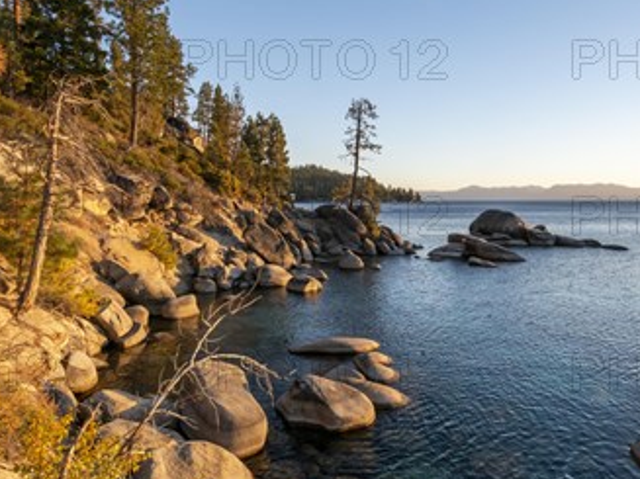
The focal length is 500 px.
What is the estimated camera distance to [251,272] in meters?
36.4

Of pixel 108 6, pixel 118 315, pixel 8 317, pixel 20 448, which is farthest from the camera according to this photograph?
pixel 108 6

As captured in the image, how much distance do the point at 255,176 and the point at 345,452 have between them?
58650mm

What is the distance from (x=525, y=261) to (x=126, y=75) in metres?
41.4

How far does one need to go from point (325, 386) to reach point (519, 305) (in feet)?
63.5

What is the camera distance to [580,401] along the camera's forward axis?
16019mm

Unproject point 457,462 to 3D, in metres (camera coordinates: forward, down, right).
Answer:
(12.77, 5.98, 3.69)

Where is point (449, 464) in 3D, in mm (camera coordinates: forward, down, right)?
(12704, 5992, 3464)

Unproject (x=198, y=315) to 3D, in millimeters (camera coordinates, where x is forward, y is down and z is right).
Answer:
(27001, 4095, -6248)

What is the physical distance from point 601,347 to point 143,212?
28.8 metres

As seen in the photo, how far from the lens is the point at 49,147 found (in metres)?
16.1

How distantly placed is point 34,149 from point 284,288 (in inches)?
762

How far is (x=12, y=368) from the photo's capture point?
520 inches

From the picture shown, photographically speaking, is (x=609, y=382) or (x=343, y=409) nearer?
(x=343, y=409)

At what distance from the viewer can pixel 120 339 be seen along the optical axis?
21.3m

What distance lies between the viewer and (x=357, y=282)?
3938 centimetres

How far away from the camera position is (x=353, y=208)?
63320mm

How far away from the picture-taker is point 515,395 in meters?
16.7

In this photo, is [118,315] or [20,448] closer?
[20,448]

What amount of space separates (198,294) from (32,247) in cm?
1448

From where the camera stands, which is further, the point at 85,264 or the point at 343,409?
the point at 85,264

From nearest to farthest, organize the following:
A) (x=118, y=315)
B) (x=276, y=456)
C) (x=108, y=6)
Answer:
(x=276, y=456)
(x=118, y=315)
(x=108, y=6)

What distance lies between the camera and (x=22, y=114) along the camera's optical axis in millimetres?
31546
